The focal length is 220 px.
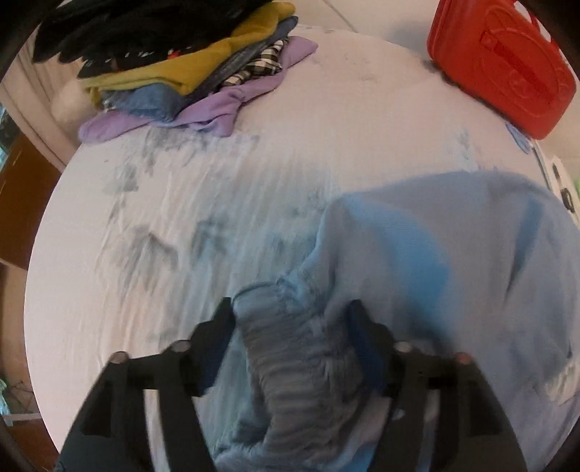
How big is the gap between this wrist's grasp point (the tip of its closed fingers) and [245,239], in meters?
0.05

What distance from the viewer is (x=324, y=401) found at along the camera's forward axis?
0.317 ft

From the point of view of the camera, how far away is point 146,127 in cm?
17.9

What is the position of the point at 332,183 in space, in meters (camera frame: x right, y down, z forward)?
(0.030, -0.042, 0.148)

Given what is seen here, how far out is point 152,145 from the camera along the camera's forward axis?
169 mm

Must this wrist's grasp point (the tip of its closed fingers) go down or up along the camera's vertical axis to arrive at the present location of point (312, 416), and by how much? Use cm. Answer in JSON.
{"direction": "down", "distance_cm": 5.6}

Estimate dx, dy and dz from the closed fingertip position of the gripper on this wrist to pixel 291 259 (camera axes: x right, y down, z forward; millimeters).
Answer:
(2, -26, 0)

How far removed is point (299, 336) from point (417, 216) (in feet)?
0.36

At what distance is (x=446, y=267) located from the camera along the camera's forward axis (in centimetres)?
12.1

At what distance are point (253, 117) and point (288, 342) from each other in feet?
0.59

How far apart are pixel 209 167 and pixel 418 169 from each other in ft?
0.55

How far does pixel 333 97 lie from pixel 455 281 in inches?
7.67

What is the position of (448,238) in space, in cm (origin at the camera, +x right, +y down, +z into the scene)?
(11.2, -0.4, 12.8)

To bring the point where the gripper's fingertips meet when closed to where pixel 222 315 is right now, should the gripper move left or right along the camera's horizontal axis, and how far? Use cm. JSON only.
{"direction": "left", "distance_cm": 3.0}

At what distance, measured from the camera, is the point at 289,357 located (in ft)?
0.35

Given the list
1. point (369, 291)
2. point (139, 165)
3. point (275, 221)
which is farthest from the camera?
point (139, 165)

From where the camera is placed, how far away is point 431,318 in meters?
0.11

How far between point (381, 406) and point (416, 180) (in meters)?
0.16

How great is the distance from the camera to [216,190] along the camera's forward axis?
148 millimetres

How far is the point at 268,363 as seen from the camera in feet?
0.34

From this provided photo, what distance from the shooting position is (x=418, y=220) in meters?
0.13

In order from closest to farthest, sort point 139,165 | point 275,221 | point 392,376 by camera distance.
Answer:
point 392,376 → point 275,221 → point 139,165

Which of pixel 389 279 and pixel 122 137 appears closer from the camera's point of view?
pixel 389 279

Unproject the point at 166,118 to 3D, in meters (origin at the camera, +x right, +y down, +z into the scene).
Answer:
(-0.107, -0.110, 0.151)

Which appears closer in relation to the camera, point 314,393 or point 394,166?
point 314,393

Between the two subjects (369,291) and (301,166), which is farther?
(301,166)

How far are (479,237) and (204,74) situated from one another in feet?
0.85
